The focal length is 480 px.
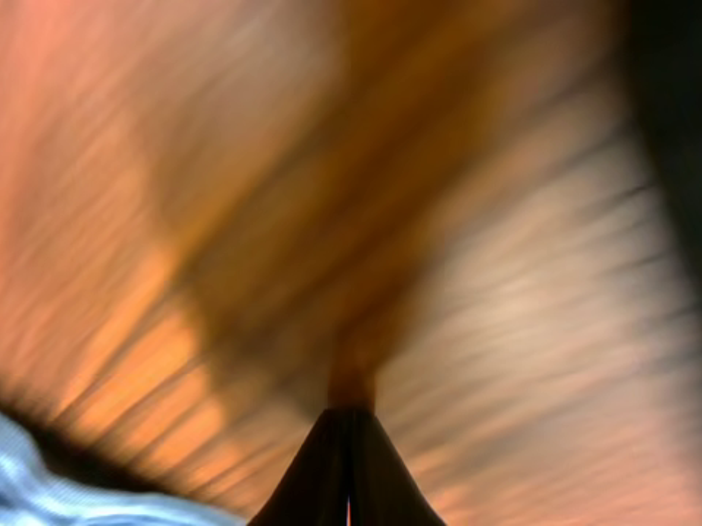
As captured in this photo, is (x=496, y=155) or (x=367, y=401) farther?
(x=367, y=401)

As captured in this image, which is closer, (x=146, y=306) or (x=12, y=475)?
(x=146, y=306)

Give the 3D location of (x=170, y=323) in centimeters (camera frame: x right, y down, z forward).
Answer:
(-3.4, 1.1, 8.8)

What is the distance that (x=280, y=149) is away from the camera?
0.217 ft

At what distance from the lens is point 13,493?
0.388 ft

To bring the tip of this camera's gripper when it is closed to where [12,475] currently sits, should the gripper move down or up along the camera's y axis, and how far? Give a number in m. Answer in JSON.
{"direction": "down", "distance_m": 0.018}

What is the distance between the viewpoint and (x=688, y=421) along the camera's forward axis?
0.086 m

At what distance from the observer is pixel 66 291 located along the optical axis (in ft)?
0.283

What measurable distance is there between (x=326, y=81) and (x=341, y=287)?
0.033 metres

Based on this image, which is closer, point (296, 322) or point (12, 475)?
point (296, 322)

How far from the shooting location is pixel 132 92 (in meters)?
0.064

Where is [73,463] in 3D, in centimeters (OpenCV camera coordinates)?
(-7.1, 5.1, 12.0)

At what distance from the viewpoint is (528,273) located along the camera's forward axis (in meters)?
0.073

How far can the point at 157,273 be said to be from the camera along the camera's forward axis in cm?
8.1

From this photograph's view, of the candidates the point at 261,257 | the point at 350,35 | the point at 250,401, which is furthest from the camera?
the point at 250,401

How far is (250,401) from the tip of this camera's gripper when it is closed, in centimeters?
2.1

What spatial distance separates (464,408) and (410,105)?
59 millimetres

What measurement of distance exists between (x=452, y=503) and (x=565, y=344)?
0.053 meters

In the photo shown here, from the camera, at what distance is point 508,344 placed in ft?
0.265

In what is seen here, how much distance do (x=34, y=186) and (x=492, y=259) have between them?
7.3cm

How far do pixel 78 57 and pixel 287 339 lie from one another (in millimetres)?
54

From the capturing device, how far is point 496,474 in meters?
0.102

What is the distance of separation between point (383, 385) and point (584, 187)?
4.9 centimetres

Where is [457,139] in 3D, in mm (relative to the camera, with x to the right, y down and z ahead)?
(14, -16, 62)

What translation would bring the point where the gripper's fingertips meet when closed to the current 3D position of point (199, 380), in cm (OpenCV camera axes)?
(-3.0, -1.1, 0.1)

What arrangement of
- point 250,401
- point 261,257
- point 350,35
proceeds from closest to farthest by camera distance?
point 350,35, point 261,257, point 250,401

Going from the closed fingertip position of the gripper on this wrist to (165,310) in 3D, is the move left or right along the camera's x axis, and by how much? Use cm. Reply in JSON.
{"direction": "left", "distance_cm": 3.3}
